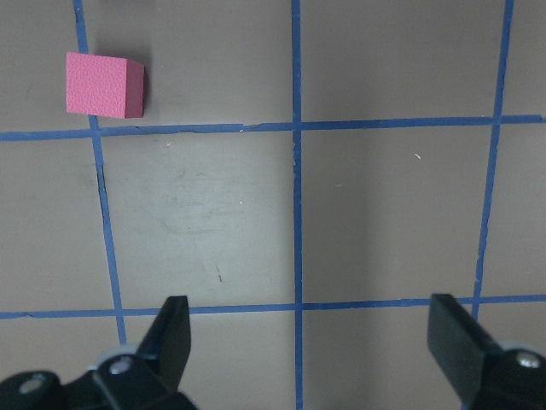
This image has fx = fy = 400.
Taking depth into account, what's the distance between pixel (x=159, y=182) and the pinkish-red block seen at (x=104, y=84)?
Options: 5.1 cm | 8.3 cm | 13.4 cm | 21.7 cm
13.4 cm
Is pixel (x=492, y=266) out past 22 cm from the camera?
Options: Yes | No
Yes
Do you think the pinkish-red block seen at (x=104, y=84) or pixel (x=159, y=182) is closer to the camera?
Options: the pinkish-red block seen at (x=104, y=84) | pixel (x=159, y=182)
the pinkish-red block seen at (x=104, y=84)
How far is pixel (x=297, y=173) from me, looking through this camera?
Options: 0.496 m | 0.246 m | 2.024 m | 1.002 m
0.496 m
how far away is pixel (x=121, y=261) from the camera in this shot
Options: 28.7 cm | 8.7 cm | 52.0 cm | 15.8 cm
52.0 cm
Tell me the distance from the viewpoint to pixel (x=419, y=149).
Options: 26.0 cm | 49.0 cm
49.0 cm
